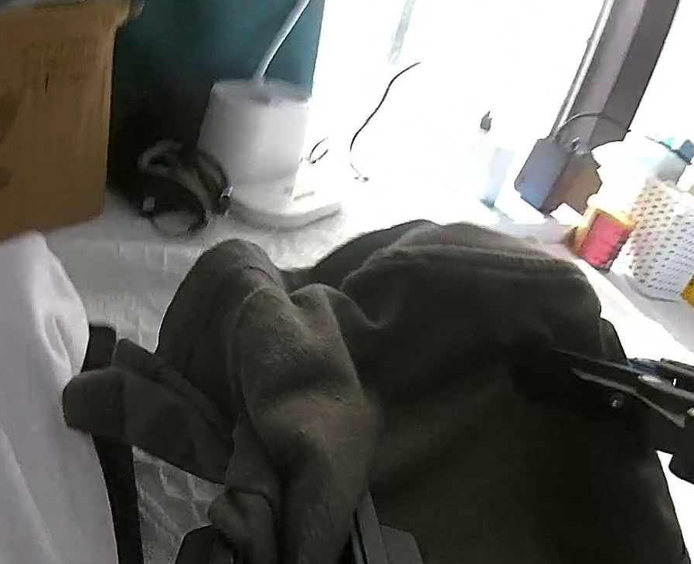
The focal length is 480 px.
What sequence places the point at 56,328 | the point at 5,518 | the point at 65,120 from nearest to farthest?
1. the point at 5,518
2. the point at 56,328
3. the point at 65,120

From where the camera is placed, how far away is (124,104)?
0.851ft

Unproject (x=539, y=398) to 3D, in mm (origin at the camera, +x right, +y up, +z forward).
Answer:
(66, -36, 147)

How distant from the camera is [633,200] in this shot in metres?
0.429

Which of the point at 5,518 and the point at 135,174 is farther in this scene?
the point at 135,174

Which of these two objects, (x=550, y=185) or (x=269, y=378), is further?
(x=550, y=185)

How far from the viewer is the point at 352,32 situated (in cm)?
41.9

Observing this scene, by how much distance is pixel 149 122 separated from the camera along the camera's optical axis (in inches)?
10.64

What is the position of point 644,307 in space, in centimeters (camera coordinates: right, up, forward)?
(27.7, -1.0, 38.1)

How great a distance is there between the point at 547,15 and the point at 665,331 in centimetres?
36.5

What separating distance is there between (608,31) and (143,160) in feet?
1.743

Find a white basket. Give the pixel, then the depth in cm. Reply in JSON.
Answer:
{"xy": [668, 239], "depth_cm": 40.2}

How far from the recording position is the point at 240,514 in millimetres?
79

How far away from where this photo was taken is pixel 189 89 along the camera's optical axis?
0.267 meters

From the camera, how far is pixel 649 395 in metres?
0.133

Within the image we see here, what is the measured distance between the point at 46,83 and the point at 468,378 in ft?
0.644

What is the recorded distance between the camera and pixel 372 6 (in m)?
0.408

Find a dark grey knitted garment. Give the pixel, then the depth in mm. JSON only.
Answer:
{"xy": [459, 355], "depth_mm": 141}

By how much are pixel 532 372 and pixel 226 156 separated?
211 millimetres
